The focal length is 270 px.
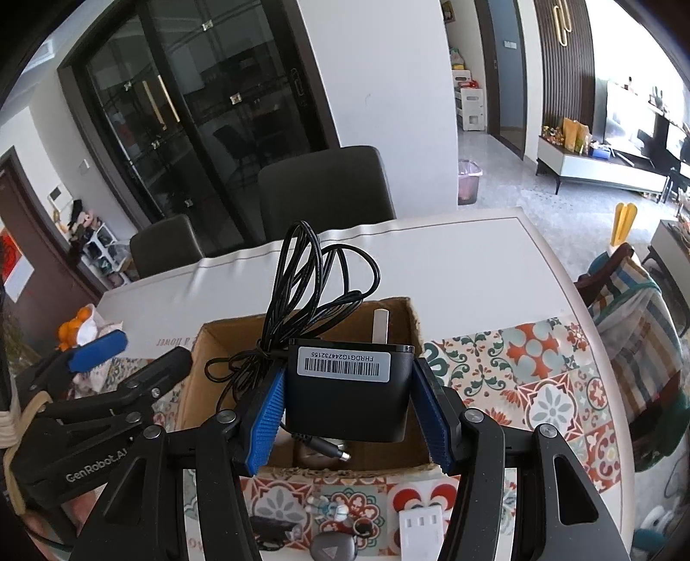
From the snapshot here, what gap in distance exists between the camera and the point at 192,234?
2.170 ft

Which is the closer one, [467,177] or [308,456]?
[308,456]

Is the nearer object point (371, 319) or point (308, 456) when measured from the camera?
point (371, 319)

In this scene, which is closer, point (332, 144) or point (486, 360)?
point (486, 360)

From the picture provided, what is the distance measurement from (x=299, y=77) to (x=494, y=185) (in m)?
1.694

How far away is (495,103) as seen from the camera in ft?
7.409

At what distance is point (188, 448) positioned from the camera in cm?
6.2

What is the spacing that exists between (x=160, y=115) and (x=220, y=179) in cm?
62.8

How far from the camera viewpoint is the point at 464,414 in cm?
7.2

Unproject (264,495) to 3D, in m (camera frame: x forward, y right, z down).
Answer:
(0.272, -0.114, 0.266)

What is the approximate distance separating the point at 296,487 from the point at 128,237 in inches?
86.16

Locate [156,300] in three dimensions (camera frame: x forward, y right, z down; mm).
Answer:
(598, -533, 10)

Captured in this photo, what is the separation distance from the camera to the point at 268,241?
0.789 metres

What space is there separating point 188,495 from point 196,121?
164.4cm

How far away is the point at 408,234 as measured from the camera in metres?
0.522

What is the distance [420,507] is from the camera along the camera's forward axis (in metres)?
0.231

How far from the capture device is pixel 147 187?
1400 mm

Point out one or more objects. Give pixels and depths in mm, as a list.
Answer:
- black plastic power adapter (349, 388): 100 mm
